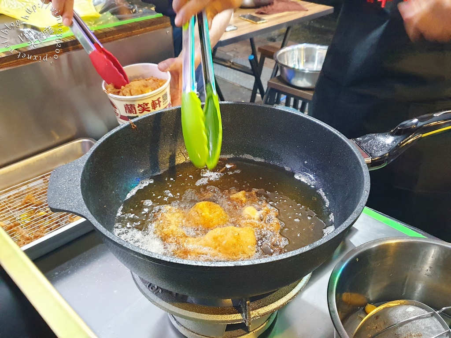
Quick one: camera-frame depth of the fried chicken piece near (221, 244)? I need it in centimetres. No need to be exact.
49
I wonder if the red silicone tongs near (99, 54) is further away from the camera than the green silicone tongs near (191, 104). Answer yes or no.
Yes.
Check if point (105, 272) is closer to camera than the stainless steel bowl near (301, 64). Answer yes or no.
Yes.
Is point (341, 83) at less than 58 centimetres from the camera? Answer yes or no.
No.
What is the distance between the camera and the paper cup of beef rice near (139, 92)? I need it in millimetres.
674
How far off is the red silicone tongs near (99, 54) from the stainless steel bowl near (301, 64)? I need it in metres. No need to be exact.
0.97
